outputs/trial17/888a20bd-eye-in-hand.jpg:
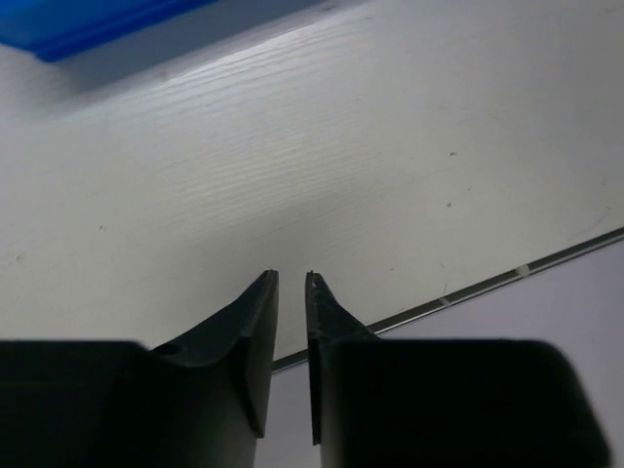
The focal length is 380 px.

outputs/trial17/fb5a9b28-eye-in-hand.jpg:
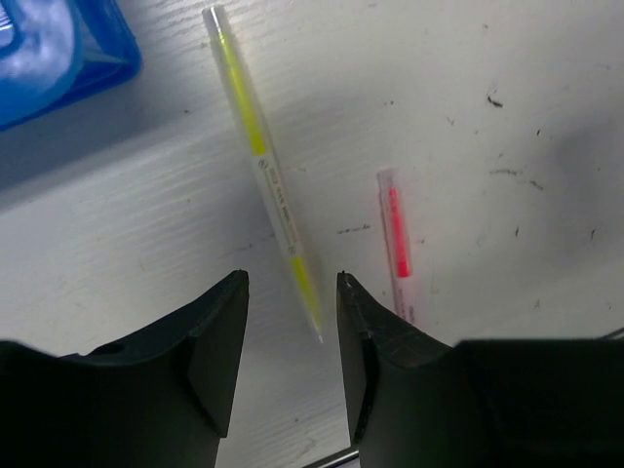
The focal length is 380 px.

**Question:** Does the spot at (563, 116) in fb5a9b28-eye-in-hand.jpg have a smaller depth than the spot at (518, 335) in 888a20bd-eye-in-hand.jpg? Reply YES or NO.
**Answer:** YES

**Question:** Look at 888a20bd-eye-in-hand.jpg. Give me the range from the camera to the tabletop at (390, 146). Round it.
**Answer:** About 25 centimeters

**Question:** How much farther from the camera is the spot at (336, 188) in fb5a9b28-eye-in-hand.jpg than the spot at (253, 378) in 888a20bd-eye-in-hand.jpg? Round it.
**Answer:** 8 centimeters

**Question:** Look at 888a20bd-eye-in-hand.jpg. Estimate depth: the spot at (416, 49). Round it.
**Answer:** About 23 centimeters

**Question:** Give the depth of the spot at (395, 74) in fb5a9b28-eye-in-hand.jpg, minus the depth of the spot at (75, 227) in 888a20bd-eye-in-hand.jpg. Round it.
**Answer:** -8 centimeters

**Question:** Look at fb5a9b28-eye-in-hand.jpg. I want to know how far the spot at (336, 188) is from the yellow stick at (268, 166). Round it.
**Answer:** About 3 centimeters

